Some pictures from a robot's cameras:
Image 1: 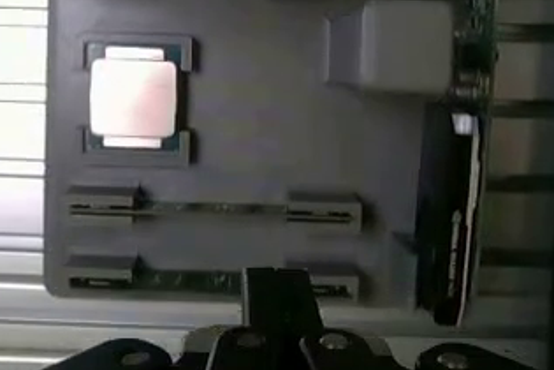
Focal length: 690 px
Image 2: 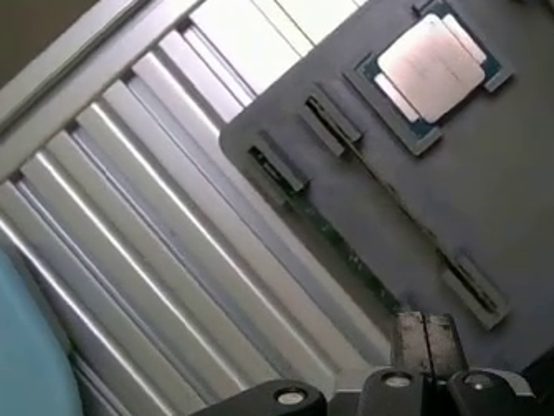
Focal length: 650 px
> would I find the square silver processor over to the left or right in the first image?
left
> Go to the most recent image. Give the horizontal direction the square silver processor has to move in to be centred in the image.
left
